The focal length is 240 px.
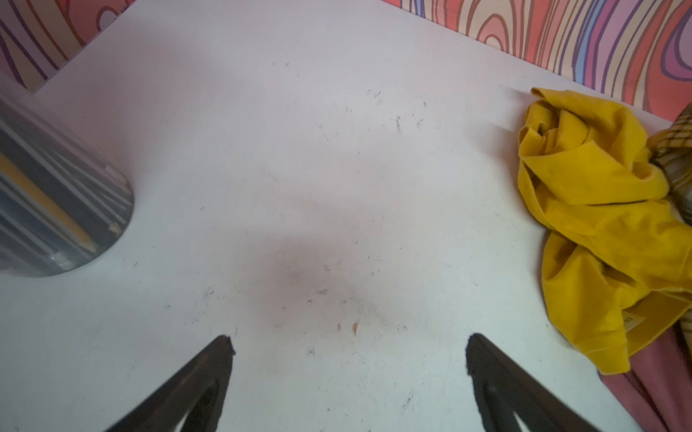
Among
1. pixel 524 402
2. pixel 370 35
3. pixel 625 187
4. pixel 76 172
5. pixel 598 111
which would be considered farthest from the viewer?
pixel 370 35

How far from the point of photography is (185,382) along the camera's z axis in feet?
0.241

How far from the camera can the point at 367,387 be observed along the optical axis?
0.171 metres

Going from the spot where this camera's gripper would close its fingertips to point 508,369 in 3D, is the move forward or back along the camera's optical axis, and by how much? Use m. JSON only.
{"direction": "back", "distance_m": 0.025}

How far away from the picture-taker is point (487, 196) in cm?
25.7

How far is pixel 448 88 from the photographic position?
31.1 centimetres

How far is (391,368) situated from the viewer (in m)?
0.179

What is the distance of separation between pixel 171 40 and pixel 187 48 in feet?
0.061

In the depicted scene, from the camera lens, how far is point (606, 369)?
185mm

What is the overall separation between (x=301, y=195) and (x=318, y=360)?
0.402 feet

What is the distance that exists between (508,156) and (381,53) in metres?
0.196

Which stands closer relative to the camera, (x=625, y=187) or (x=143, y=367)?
(x=143, y=367)

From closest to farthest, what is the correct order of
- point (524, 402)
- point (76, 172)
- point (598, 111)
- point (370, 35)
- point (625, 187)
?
point (524, 402)
point (76, 172)
point (625, 187)
point (598, 111)
point (370, 35)

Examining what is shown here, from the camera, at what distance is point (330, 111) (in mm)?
257

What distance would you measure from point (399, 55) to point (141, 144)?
0.988 feet

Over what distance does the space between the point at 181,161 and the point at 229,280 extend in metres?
0.106

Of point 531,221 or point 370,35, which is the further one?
point 370,35

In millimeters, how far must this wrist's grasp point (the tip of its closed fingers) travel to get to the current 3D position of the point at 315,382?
95

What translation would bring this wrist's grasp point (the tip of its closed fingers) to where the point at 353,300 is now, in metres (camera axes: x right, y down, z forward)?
(0.006, 0.015, 0.097)

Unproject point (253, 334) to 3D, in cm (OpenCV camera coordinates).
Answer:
(-6.6, 8.0, 16.9)

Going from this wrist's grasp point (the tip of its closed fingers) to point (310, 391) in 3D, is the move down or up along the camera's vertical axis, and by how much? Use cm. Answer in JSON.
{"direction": "down", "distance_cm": 6.3}

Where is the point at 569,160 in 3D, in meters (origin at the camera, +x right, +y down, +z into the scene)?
(0.180, -0.039, 0.196)

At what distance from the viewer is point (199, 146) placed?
8.37 inches

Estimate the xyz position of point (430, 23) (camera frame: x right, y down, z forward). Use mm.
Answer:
(124, -264, 360)

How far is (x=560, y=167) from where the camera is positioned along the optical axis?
200 mm

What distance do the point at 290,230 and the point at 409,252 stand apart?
10.6 centimetres

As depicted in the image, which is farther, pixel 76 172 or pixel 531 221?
pixel 531 221
